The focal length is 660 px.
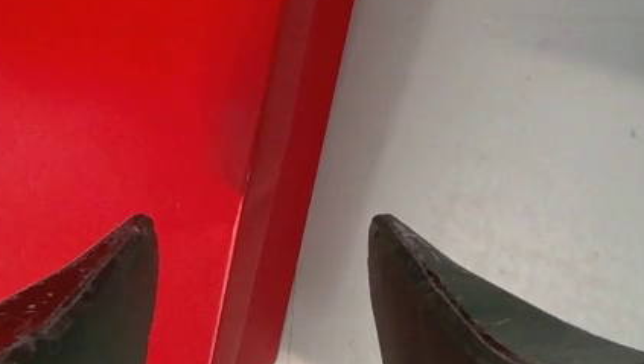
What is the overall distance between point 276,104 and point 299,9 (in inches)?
0.88

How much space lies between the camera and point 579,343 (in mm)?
81

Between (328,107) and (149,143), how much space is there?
0.227 feet

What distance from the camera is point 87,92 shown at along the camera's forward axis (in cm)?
18.1

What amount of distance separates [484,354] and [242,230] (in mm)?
95

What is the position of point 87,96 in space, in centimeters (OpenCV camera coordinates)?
(-6.7, -2.4, 18.2)

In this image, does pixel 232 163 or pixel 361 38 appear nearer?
pixel 232 163

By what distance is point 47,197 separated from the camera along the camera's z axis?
205 mm

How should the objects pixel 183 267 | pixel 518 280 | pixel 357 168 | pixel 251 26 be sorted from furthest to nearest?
pixel 357 168 → pixel 518 280 → pixel 183 267 → pixel 251 26

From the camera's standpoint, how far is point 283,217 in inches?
8.82

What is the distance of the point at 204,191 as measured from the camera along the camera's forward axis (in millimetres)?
164

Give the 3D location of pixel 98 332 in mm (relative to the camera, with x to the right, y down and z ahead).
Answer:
(-34, 23, 98)

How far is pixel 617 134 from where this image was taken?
17.5cm

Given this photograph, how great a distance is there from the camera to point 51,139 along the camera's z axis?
0.197 m

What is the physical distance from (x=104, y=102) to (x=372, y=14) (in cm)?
8.7

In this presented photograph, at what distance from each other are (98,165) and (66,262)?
0.042 metres

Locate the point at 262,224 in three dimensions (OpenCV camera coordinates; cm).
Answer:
(-1.6, 1.1, 16.8)

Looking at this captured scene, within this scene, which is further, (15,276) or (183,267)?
(15,276)

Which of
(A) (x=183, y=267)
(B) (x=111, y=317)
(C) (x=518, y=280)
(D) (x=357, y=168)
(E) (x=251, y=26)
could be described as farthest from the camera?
(D) (x=357, y=168)

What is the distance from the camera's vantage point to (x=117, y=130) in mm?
177

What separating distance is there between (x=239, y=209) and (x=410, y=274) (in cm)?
6.1

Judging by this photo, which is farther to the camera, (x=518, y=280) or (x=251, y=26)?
(x=518, y=280)

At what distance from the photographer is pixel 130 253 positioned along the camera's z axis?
12.0 centimetres
